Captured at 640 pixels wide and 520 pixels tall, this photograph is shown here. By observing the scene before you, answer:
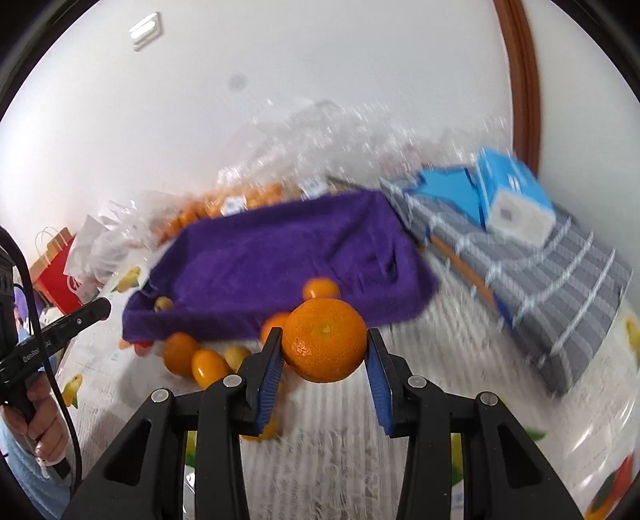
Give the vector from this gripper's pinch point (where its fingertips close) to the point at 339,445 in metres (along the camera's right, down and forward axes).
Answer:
(0.009, 0.082, 0.009)

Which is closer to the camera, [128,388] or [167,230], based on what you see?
[128,388]

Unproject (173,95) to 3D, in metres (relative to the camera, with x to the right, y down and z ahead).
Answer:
(-0.336, -0.392, 0.361)

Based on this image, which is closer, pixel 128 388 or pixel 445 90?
pixel 128 388

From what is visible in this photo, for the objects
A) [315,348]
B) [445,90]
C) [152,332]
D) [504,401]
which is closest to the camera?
[315,348]

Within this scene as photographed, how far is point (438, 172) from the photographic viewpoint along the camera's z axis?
12.68 inches

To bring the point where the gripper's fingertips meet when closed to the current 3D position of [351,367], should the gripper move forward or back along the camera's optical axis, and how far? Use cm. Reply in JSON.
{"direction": "back", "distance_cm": 2.8}

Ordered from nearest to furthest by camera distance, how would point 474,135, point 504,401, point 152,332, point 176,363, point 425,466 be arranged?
point 425,466 → point 504,401 → point 176,363 → point 152,332 → point 474,135

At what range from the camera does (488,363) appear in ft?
0.510

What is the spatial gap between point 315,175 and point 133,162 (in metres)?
0.500

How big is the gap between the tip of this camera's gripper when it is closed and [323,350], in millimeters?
32

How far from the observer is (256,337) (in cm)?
21.6

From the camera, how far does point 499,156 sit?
0.258 metres

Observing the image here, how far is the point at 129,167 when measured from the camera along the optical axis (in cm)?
45.8

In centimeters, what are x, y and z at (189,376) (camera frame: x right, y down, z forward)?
(-13.1, 10.0, 19.6)

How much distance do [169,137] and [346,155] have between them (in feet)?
1.353

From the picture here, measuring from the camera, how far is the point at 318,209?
35.1 centimetres

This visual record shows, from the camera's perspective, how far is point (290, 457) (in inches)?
5.28

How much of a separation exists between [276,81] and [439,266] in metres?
0.446

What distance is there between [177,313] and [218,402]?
0.190 m

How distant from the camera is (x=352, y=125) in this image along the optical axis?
0.404 metres

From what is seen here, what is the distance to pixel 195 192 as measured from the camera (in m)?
0.513

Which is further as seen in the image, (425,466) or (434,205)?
(434,205)

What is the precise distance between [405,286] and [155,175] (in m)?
0.630

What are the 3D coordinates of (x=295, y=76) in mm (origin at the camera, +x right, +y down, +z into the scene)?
(-58, -381, 364)

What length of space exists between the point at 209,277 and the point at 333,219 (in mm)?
190

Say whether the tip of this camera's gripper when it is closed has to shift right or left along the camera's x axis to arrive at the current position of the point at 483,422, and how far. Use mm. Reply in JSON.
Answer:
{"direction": "right", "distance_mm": 47}
